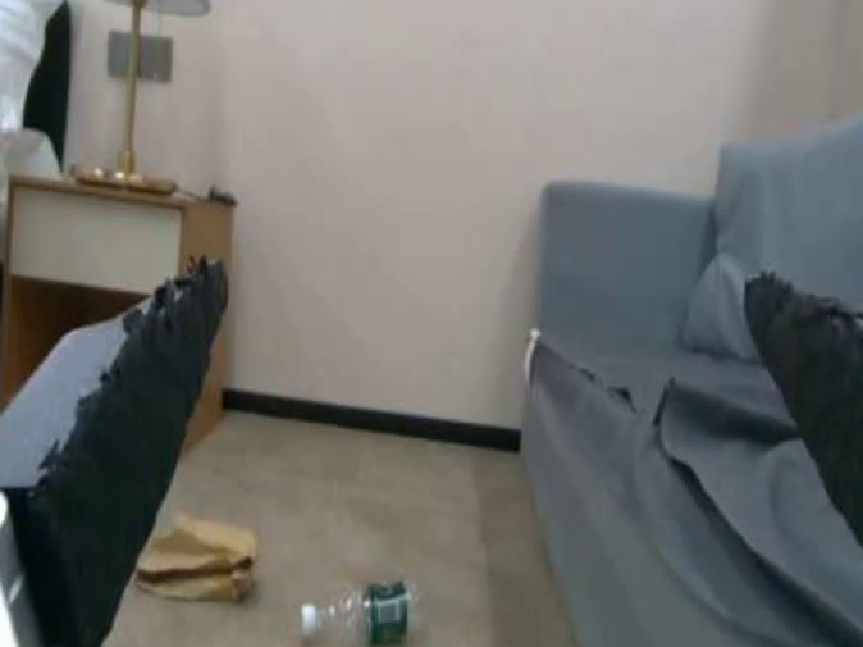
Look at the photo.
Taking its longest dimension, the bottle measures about 164 mm.
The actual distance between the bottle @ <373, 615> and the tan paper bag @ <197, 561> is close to 275 mm.
